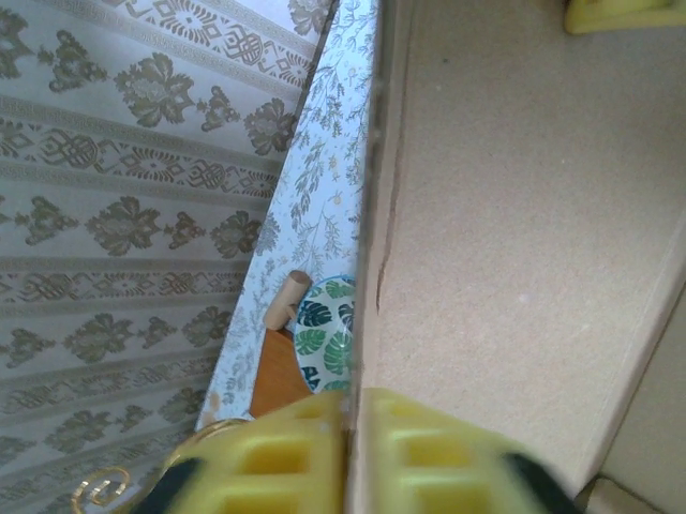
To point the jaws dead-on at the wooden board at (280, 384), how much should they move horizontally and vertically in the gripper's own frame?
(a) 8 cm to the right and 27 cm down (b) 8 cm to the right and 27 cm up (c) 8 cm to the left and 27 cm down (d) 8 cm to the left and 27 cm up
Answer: (c)
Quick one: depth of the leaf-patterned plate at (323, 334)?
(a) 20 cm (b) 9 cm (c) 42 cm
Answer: (c)
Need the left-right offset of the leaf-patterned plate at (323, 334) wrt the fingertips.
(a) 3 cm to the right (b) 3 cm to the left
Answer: (b)
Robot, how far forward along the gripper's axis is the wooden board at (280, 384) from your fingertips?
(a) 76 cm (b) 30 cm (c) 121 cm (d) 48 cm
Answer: (b)
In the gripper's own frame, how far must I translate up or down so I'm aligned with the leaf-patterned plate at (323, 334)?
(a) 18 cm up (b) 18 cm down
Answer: (b)
